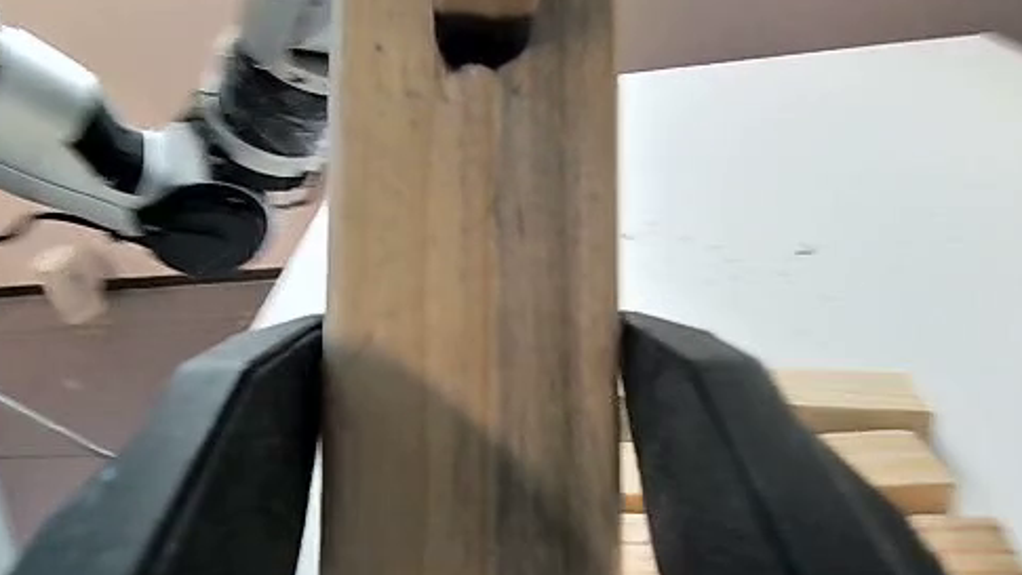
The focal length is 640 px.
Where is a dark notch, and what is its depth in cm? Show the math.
Position in the image: (481, 36)
Opposite edges: (438, 40), (528, 44)
Apparent size = sqrt((528 - 438)^2 + (44 - 40)^2) = 90 px
Real size ≈ 1.3 cm
Distance = focal length * real size / apparent size = 640 * 1.3 / 90 = 9.2 cm
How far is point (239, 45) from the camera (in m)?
0.35
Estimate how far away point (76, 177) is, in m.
0.34
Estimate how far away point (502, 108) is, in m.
0.09
